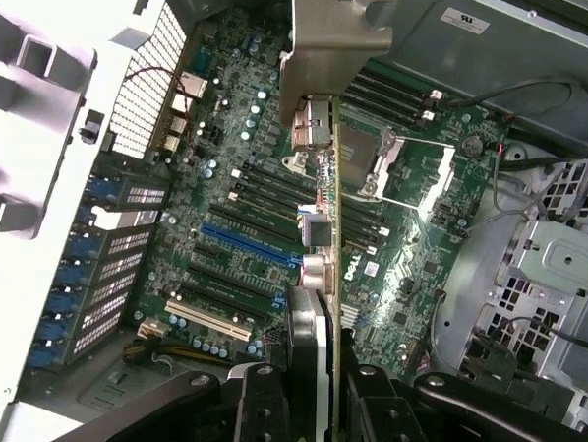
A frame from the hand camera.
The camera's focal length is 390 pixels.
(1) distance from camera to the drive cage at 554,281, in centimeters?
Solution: 30.8 cm.
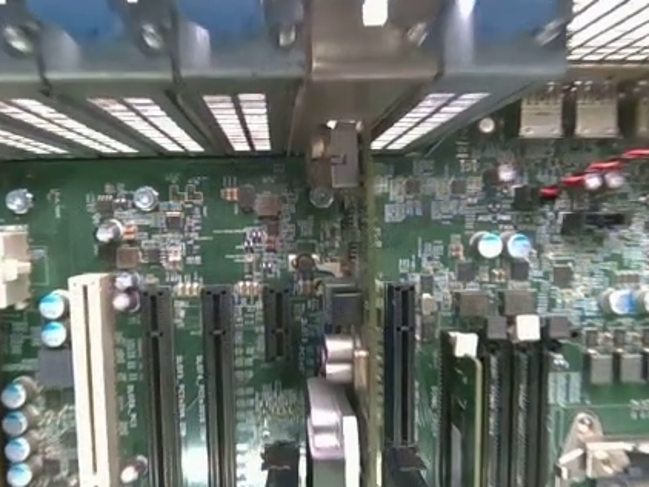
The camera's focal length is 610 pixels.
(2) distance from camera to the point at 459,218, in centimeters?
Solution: 20.9 cm.
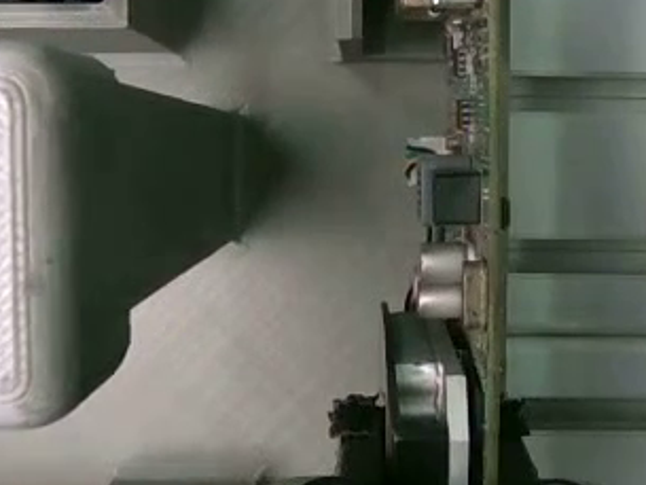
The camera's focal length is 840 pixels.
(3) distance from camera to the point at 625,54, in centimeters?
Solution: 19.5 cm.
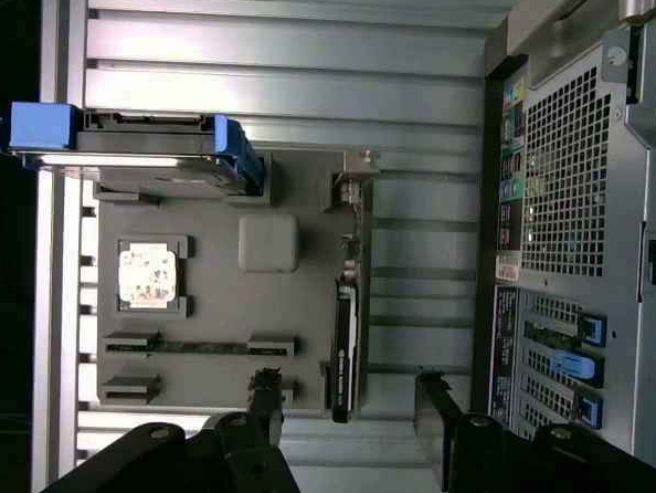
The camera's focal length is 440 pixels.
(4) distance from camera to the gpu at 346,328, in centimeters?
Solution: 27.4 cm.
